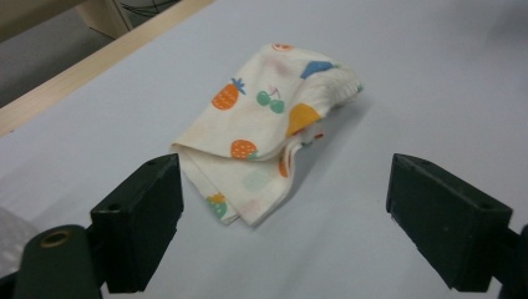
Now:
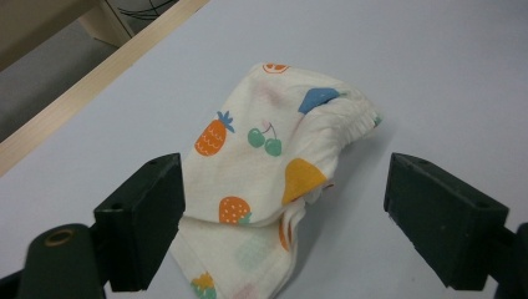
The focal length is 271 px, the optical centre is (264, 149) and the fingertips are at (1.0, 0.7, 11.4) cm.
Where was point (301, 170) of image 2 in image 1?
[302, 111]
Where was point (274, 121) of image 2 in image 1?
[279, 86]
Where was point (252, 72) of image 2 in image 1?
[262, 50]
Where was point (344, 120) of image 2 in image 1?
[335, 83]
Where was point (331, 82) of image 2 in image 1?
[327, 59]
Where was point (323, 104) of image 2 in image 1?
[320, 71]
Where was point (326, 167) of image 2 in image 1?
[321, 109]
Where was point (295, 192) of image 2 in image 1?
[296, 126]
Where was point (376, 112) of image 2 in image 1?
[359, 82]
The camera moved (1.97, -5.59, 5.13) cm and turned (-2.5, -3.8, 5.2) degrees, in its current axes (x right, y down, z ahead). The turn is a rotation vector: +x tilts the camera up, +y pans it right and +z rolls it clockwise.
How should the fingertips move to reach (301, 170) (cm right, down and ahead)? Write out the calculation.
Same point in image 1: (302, 111)
Lens distortion: small
Without the rotation = (302, 111) rotated by (2.5, 3.8, -5.2) degrees = (317, 94)
Shift in y = 94 - 170 = -76 px
Pixels from centre = 94 - 149 = -55 px
Depth = (focal length * move down - pixels from centre * move ahead) / shift = (271 * (-5.59) - (-55) * 5.13) / (-76) = (-1514.89 - (-282.15)) / (-76) = -1232.74 / (-76) = 16.2 cm
Right of the camera = (x - centre x) * depth / focal length = (301 - 264) * 16.2 / 271 = 2.2 cm
Down from the camera = (y - centre y) * depth / focal length = (170 - 149) * 16.2 / 271 = 1.3 cm
Offset = (right, down, depth) - fingertips = (2.2, 1.3, 16.2) - (1.0, 0.7, 11.4) = (1.2, 0.6, 4.8) cm
Between the fingers? no
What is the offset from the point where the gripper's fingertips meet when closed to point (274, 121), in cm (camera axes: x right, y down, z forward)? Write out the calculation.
Same point in image 1: (279, 86)
Lens distortion: small
Without the rotation = (279, 86) rotated by (2.5, 3.8, -5.2) degrees = (291, 71)
Shift in y = 71 - 121 = -50 px
Pixels from centre = 71 - 149 = -78 px
Depth = (focal length * move down - pixels from centre * move ahead) / shift = (271 * (-5.59) - (-78) * 5.13) / (-50) = (-1514.89 - (-400.14)) / (-50) = -1114.75 / (-50) = 22.3 cm
Right of the camera = (x - centre x) * depth / focal length = (274 - 264) * 22.3 / 271 = 0.8 cm
Down from the camera = (y - centre y) * depth / focal length = (121 - 149) * 22.3 / 271 = -2.3 cm
Offset = (right, down, depth) - fingertips = (0.8, -2.3, 22.3) - (1.0, 0.7, 11.4) = (-0.2, -3.0, 10.9) cm
Between the fingers? no
